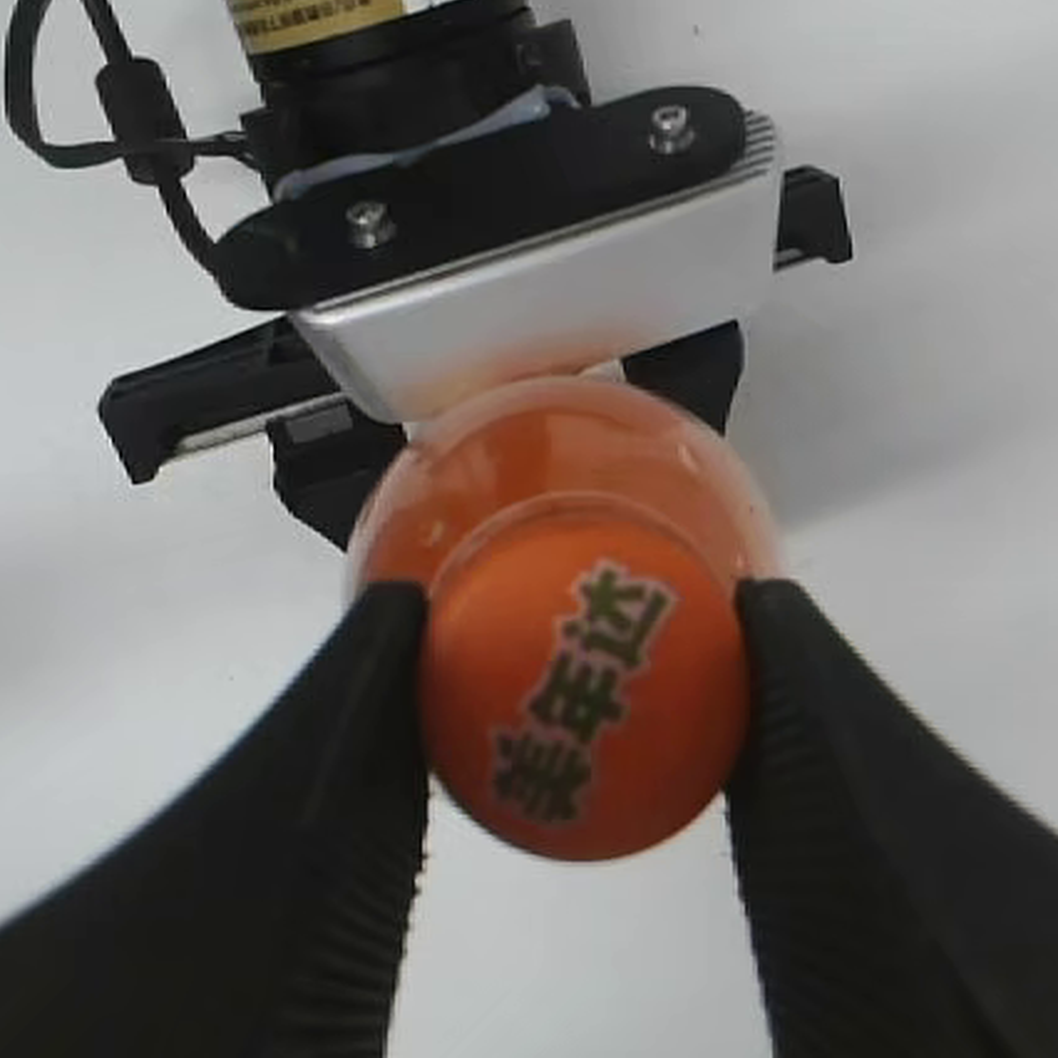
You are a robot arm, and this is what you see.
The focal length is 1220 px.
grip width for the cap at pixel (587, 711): 3 cm
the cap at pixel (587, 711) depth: 10 cm
